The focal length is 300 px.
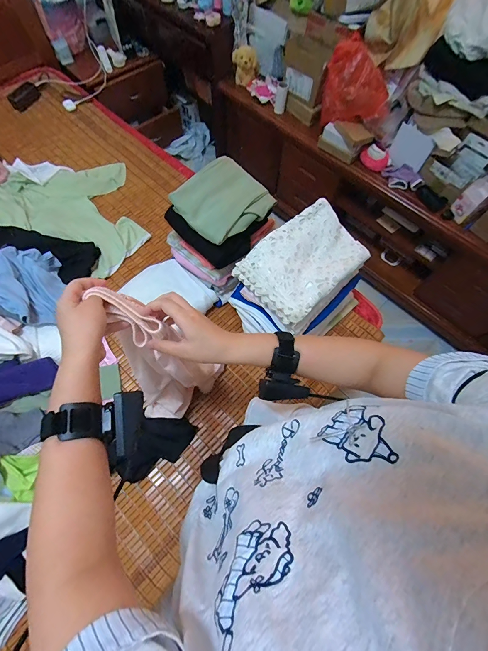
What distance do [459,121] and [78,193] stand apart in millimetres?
1469

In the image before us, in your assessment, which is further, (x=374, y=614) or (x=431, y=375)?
(x=431, y=375)

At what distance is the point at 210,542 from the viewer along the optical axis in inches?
12.55

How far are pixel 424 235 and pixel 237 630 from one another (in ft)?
5.284

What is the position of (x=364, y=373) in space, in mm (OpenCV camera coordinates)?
(152, 61, 378)

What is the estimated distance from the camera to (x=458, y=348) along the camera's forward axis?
5.279 feet

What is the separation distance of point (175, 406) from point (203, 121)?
2.123 metres

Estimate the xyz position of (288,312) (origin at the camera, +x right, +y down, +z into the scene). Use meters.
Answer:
(0.105, -0.032, 0.714)

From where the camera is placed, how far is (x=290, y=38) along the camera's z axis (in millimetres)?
1219

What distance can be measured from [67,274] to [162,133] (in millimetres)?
1478

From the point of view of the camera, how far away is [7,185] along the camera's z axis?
116.4 centimetres

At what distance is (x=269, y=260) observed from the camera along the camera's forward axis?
759 millimetres

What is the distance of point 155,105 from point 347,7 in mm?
1227

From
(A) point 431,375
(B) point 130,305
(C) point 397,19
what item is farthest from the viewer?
(C) point 397,19

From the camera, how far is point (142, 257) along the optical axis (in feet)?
3.493

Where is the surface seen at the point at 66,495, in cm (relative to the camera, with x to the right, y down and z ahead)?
(-16.0, 15.3, 27.0)

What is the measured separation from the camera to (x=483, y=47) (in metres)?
0.957

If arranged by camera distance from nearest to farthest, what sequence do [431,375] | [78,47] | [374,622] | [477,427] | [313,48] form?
[374,622]
[477,427]
[431,375]
[313,48]
[78,47]

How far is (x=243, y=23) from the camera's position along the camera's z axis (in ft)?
4.084

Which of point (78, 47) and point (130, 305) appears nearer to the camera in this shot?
point (130, 305)

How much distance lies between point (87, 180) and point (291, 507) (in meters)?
1.354

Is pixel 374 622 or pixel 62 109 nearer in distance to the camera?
pixel 374 622

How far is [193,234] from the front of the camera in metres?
0.832
